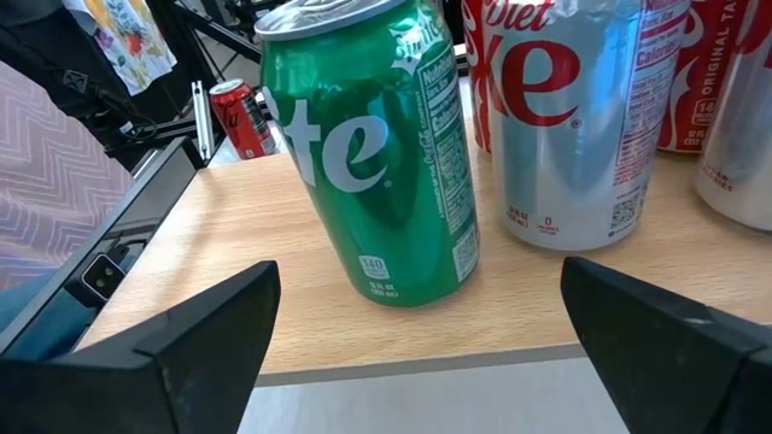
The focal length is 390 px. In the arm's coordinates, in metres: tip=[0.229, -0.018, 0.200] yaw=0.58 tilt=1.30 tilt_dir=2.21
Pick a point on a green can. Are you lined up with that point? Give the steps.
Green can: pixel (363, 98)
Spot straight below the gripper: (447, 393)
Offset right in the image ≈ -0.008 m
Offset up in the image ≈ 0.032 m
Image right, in the arm's axes = (cos(yaw), sin(yaw)) = (cos(0.58), sin(0.58)) = (0.836, 0.548)
Image up, in the arm's axes = (-sin(yaw), cos(yaw)) = (-0.548, 0.836)
Move = offset right × image right + offset up × image up = -0.008 × (0.836, 0.548) + 0.032 × (-0.548, 0.836) = (-0.024, 0.022) m
Target = tip + move = (0.229, -0.018) + (-0.024, 0.022) = (0.205, 0.004) m
Distance to move = √((-0.024)² + 0.022²) = 0.033 m
Lined up (within 0.02 m)? 0.033 ≥ 0.02, so no
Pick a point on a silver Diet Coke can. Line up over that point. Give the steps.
Silver Diet Coke can: pixel (577, 56)
Spot straight below the gripper: (447, 393)
Offset right in the image ≈ 0.059 m
Offset up in the image ≈ 0.053 m
Image right, in the arm's axes = (cos(yaw), sin(yaw)) = (cos(0.58), sin(0.58)) = (0.836, 0.548)
Image up, in the arm's axes = (-sin(yaw), cos(yaw)) = (-0.548, 0.836)
Move = offset right × image right + offset up × image up = 0.059 × (0.836, 0.548) + 0.053 × (-0.548, 0.836) = (0.020, 0.077) m
Target = tip + move = (0.229, -0.018) + (0.020, 0.077) = (0.249, 0.059) m
Distance to move = √(0.020² + 0.077²) = 0.080 m
Lined up before the move (within 0.02 m)? 0.080 ≥ 0.02, so no
